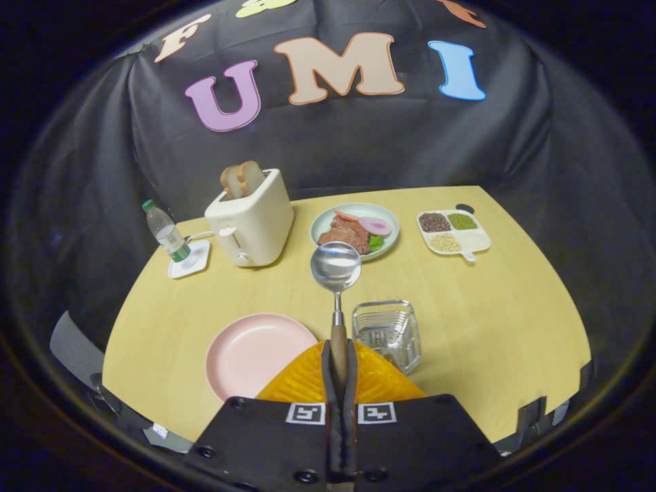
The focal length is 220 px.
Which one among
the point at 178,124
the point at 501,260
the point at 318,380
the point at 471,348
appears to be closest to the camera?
the point at 318,380

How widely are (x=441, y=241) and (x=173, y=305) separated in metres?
0.642

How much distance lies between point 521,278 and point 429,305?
0.222m

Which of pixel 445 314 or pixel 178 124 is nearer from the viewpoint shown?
pixel 445 314

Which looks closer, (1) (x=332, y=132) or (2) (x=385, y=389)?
(2) (x=385, y=389)

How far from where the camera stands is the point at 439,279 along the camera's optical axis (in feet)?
1.222

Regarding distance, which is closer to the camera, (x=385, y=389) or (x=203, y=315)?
(x=385, y=389)

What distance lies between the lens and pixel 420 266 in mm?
409

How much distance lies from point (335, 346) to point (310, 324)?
25.0 cm

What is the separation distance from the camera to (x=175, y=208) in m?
0.847

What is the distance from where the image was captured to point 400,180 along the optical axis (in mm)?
722

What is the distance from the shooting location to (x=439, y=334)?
0.290m

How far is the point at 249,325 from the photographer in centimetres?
35.0

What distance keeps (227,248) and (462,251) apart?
0.490m

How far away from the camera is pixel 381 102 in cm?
53.2

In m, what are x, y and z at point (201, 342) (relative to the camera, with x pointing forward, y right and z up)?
(0.348, -0.250, -0.209)

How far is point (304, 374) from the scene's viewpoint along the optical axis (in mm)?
94

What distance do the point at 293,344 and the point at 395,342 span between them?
6.24 inches

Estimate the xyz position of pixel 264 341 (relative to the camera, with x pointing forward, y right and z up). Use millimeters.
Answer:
(330, -107, -179)

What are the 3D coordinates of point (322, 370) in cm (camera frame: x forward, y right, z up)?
(9.7, -0.4, -7.2)

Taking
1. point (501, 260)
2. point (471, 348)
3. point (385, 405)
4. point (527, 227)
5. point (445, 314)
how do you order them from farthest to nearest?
1. point (527, 227)
2. point (501, 260)
3. point (445, 314)
4. point (471, 348)
5. point (385, 405)

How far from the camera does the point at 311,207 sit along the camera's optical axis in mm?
655

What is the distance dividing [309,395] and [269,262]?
41.9cm
